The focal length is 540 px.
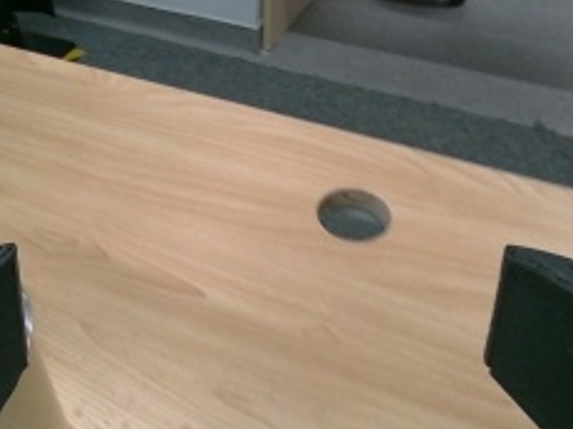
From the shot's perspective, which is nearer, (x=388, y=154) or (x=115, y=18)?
(x=388, y=154)

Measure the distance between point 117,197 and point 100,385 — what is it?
0.482ft

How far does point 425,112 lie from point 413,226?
114.5 centimetres

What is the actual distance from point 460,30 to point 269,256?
1606 mm

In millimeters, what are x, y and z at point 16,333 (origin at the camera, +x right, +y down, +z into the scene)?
(-45, 20, 84)

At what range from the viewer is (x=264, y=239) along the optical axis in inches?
14.23

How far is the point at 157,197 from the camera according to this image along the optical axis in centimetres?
38.2

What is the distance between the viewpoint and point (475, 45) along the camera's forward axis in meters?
1.69

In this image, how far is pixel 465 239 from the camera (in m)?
0.37

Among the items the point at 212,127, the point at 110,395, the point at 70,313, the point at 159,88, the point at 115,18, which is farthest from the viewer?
the point at 115,18

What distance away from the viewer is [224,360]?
0.30 meters

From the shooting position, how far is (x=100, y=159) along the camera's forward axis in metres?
0.41

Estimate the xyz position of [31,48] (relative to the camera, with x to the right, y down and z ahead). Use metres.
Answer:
(-0.796, -0.521, 1.597)

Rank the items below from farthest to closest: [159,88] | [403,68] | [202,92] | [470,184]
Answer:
1. [403,68]
2. [202,92]
3. [159,88]
4. [470,184]

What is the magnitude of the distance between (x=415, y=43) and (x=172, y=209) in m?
1.48

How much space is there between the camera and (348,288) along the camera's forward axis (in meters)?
0.34

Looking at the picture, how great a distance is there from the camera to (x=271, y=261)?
0.35 meters

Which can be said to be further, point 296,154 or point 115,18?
point 115,18

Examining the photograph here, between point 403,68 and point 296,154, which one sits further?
point 403,68

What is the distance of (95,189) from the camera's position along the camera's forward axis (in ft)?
1.26

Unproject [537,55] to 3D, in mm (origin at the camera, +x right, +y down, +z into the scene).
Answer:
(701, -450, 1665)

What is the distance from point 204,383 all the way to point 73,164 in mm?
212

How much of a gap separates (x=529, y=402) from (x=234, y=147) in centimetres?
35.3
